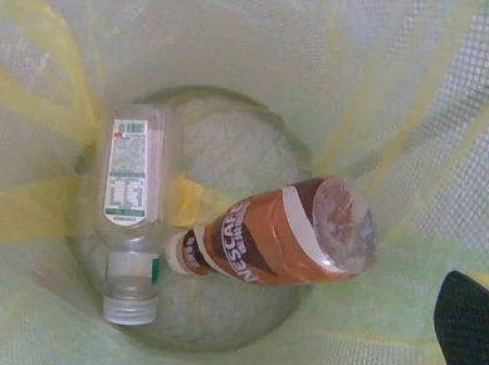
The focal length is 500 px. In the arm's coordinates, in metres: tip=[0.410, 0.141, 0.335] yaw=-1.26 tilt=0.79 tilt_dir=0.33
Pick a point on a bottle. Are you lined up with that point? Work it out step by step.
Bottle: at (137, 153)
Spot straight below the gripper: (200, 289)
Error right in the picture ≈ -0.044 m
Error up in the picture ≈ 0.096 m
Picture right, in the arm's axes = (cos(yaw), sin(yaw)) = (cos(-1.26), sin(-1.26)) = (0.306, -0.952)
Picture up, in the arm's axes = (-sin(yaw), cos(yaw)) = (0.952, 0.306)
Move = error right × picture right + error up × picture up = -0.044 × (0.306, -0.952) + 0.096 × (0.952, 0.306) = (0.078, 0.071) m
New position = tip + move = (0.410, 0.141) + (0.078, 0.071) = (0.488, 0.212) m
Length of the move = √(0.078² + 0.071²) = 0.105 m
Lined up (within 0.02 m)? 0.105 ≥ 0.02, so no
